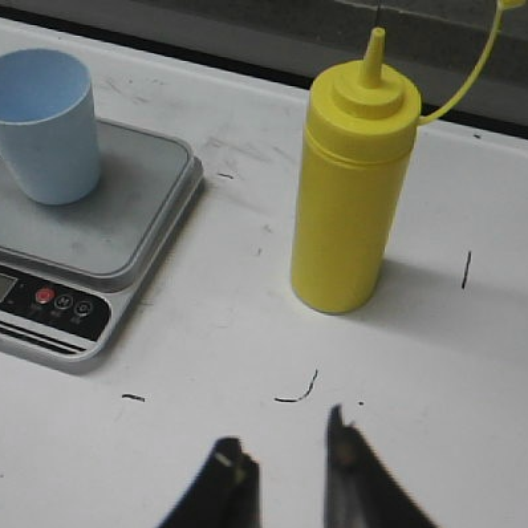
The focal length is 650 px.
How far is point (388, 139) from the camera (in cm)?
33.5
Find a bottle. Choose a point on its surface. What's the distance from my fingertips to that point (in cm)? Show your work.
Where the fingertips would meet: at (294, 482), depth ≈ 11.7 cm
Bottle: at (365, 105), depth ≈ 33.1 cm
Ahead = object depth - fingertip depth = 33.1 - 11.7 = 21.4 cm
Right of the fingertips ≈ 4.1 cm
Down from the fingertips ≈ -13.2 cm
Straight-line distance = √(ahead² + right² + down²) = √(21.4² + 4.1² + (-13.2)²) = 25.5 cm
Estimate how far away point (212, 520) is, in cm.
8.3
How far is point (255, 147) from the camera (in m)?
0.564
